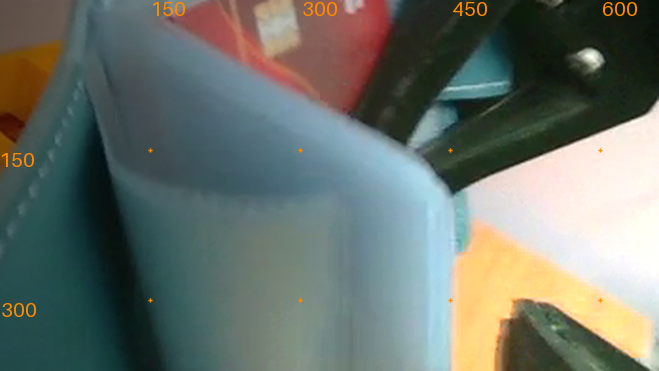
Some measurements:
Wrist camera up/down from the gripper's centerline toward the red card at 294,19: up
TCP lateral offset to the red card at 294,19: right 1.0 cm
